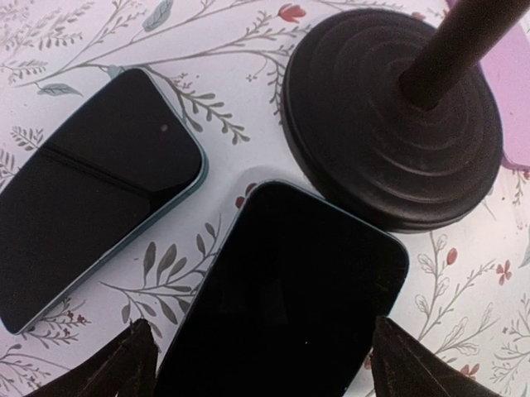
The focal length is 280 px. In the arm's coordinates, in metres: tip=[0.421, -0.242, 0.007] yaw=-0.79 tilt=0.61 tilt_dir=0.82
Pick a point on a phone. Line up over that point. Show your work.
Phone: pixel (122, 160)
Spot straight below the gripper: (263, 335)
Gap right in the picture ≈ -0.060 m
Gap up in the picture ≈ 0.068 m
Picture right, in the arm's axes = (cos(yaw), sin(yaw)) = (cos(-0.79), sin(-0.79)) = (0.704, -0.710)
Picture up, in the arm's axes = (-sin(yaw), cos(yaw)) = (0.710, 0.704)
Move = gap right × picture right + gap up × picture up = -0.060 × (0.704, -0.710) + 0.068 × (0.710, 0.704) = (0.006, 0.090) m
Goal = tip + move = (0.421, -0.242) + (0.006, 0.090) = (0.427, -0.152) m
Distance to move = √(0.006² + 0.090²) = 0.090 m
Already lined up (within 0.02 m)? 0.090 ≥ 0.02, so no
